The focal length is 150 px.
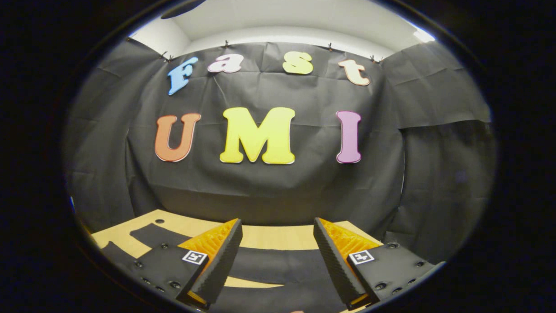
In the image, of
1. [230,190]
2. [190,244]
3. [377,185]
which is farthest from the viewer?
[377,185]

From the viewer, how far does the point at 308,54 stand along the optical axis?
0.819 metres

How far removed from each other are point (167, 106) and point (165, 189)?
55.7 centimetres

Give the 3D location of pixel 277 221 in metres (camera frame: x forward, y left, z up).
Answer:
(0.695, 0.004, -0.387)

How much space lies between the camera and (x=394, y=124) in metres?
0.757

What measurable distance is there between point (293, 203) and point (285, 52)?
45.31 inches

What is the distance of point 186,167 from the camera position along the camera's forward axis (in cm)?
64.5

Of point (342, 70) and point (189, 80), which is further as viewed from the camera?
point (342, 70)

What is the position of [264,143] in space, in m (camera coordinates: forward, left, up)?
(0.699, 0.067, 0.071)

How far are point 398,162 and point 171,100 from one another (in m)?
1.540

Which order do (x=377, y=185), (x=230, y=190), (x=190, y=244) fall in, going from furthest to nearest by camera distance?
(x=377, y=185)
(x=230, y=190)
(x=190, y=244)

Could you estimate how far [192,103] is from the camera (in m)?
0.681

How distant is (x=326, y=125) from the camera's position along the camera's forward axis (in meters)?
0.728

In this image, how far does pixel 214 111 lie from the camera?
27.71 inches

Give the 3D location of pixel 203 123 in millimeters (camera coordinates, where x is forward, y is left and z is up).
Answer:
(688, 397, 205)

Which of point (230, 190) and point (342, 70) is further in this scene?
point (342, 70)

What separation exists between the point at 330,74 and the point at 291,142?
643 millimetres

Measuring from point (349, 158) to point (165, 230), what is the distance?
3.342 feet

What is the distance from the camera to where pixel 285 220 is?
0.700 m

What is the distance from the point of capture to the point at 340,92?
77.3 centimetres

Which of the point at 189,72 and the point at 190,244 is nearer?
the point at 190,244

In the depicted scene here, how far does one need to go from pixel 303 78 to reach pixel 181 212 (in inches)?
46.05

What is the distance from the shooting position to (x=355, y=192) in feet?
2.436
